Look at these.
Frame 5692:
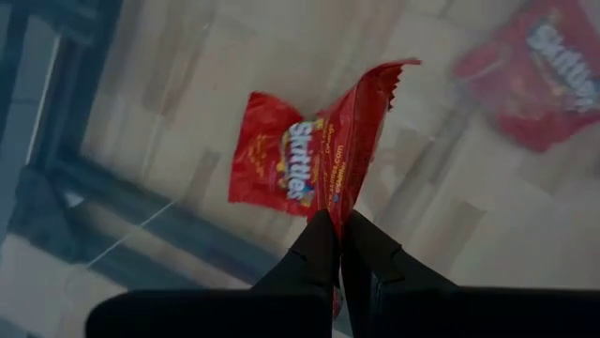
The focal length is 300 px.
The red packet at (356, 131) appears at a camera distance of 91 millimetres.
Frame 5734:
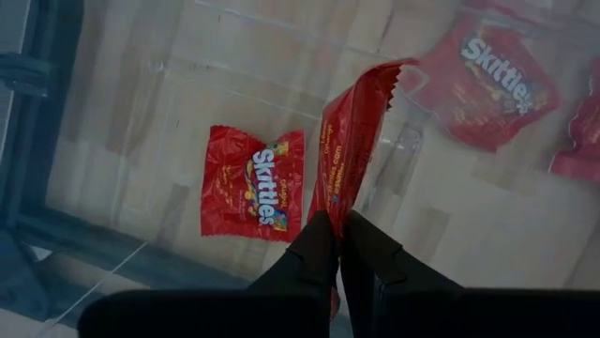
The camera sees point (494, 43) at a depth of 188 millimetres.
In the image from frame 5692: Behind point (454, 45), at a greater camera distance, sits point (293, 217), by 36 millimetres.
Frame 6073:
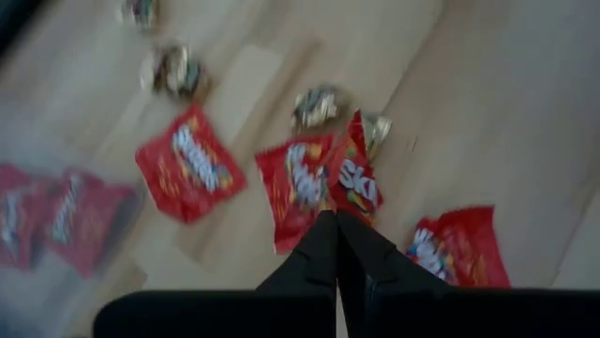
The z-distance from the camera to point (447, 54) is 226 millimetres.
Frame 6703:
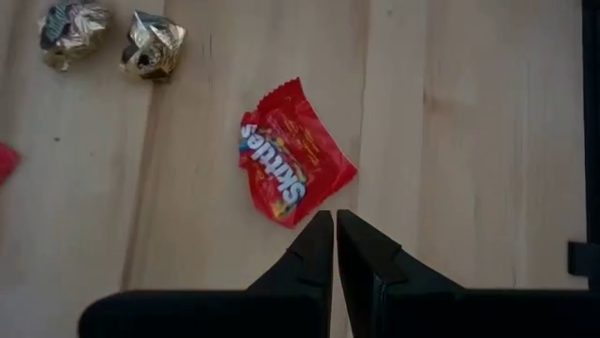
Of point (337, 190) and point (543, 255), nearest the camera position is point (337, 190).
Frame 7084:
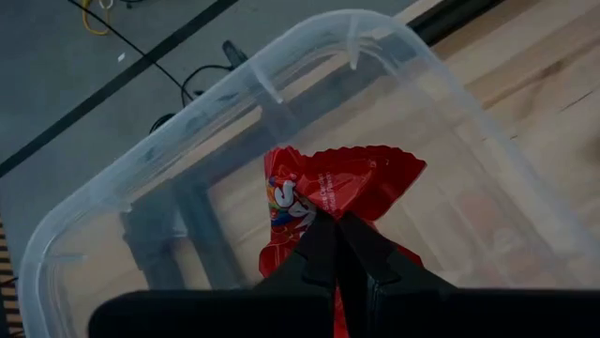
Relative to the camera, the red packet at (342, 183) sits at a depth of 104 millimetres.
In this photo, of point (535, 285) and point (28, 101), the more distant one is point (28, 101).
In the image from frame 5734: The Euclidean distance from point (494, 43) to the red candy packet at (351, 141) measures 160 millimetres.
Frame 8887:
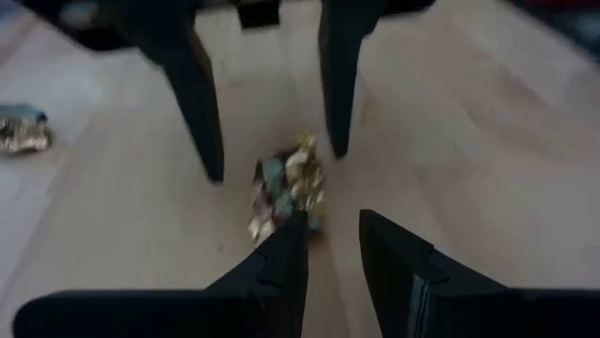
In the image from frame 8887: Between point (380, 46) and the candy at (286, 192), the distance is 167 millimetres.
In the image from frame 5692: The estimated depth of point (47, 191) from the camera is 225 millimetres.
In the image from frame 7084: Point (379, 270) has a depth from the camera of 64 millimetres.
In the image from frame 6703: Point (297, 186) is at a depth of 182 millimetres.
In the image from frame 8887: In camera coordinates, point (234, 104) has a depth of 199 millimetres.
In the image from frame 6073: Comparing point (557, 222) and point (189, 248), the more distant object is point (189, 248).
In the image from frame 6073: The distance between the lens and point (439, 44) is 229 millimetres.
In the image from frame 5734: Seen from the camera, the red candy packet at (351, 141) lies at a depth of 91 millimetres.
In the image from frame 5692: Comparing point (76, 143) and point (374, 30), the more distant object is point (76, 143).
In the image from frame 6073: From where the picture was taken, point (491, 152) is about 203 millimetres away.
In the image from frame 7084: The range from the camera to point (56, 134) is 1574 millimetres.
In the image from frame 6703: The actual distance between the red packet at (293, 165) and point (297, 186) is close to 12 millimetres.
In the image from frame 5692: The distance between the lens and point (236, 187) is 217 millimetres.
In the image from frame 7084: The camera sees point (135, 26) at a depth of 1527 millimetres.
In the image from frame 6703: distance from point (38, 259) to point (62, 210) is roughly 28 millimetres
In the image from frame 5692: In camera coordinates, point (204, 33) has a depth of 209 millimetres.
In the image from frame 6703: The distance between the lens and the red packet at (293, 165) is 181 millimetres.
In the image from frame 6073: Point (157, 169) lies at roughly 240 millimetres from the camera.
